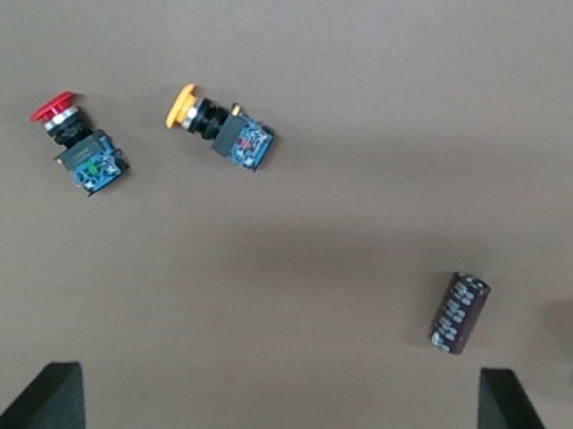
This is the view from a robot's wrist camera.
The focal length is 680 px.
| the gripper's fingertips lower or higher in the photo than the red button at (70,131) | lower |
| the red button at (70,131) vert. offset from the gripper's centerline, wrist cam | up by 0.024 m |
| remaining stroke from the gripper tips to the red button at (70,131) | 0.361 m |
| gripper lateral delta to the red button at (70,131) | left by 0.187 m |
